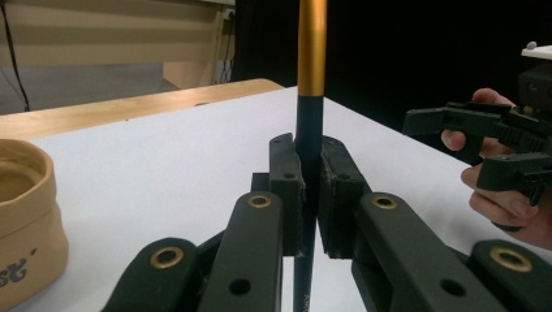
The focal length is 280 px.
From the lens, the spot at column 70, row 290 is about 177 millimeters away.
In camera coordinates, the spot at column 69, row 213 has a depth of 224 millimeters.
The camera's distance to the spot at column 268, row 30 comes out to 1351 millimeters.
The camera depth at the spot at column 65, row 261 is 182 millimeters.
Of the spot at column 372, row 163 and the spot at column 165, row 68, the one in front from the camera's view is the spot at column 372, row 163.
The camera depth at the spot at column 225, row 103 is 473 millimeters.
